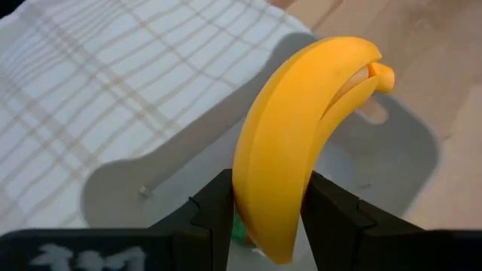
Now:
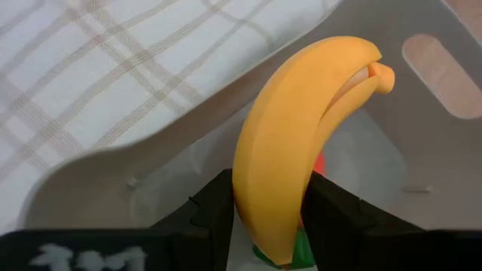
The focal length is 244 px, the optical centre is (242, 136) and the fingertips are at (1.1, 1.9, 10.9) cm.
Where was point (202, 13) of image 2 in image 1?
[191, 76]
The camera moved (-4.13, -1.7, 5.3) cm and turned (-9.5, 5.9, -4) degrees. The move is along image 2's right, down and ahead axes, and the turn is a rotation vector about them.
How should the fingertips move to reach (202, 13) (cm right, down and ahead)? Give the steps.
In image 1: (191, 76)
Lens distortion: small
Without the rotation = (191, 76) rotated by (9.5, -5.9, 4) degrees = (166, 24)
Parallax in x = 166 − 202 = -36 px
Pixels from centre = 166 − 242 = -76 px
Depth = (focal length × move right − pixels from centre × move ahead) ÷ parallax = (244 × (-4.13) − (-76) × 5.3) ÷ (-36) = (-1007.72 − (-402.8)) ÷ (-36) = -604.92 ÷ (-36) = 16.8 cm
Right of the camera = (x − centre x) × depth ÷ focal length = (202 − 242) × 16.8 ÷ 244 = -2.8 cm
Down from the camera = (y − centre y) × depth ÷ focal length = (13 − 136) × 16.8 ÷ 244 = -8.5 cm
Offset = (right, down, depth) − fingertips = (-2.8, -8.5, 16.8) − (1.1, 1.9, 10.9) = (-3.9, -10.4, 5.9) cm
Would closing now pinch that exact spot? no
